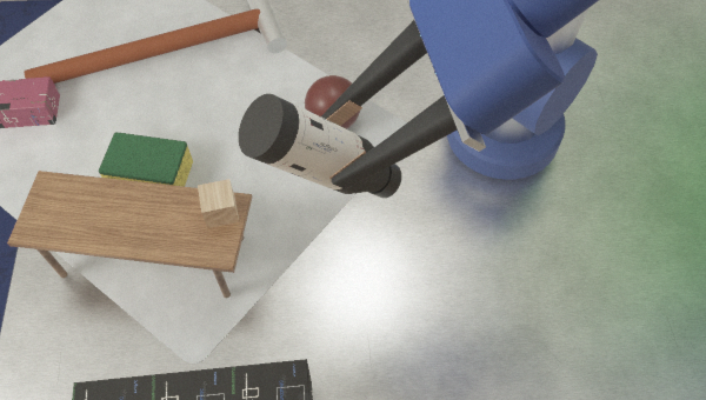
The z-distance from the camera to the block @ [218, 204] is 66.8 cm.
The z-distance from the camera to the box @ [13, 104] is 83.5 cm.
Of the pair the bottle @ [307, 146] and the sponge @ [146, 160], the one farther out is the sponge.
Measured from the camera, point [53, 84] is 86.6 cm away.
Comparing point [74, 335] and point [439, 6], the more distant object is point [74, 335].
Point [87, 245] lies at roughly 68.2 cm from the camera.
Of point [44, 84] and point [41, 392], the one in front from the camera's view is point [41, 392].
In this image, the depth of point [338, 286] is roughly 75.1 cm.
